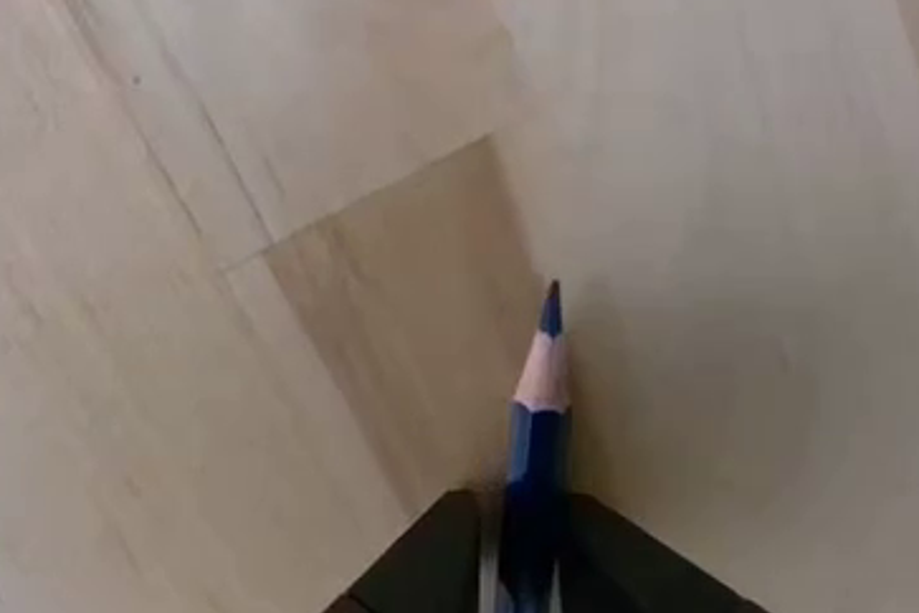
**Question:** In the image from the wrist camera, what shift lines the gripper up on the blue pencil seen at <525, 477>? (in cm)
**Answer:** Left by 0.2 centimetres, up by 1.2 centimetres.

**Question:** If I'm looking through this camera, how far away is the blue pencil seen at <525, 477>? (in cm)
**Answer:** 9.8 centimetres.

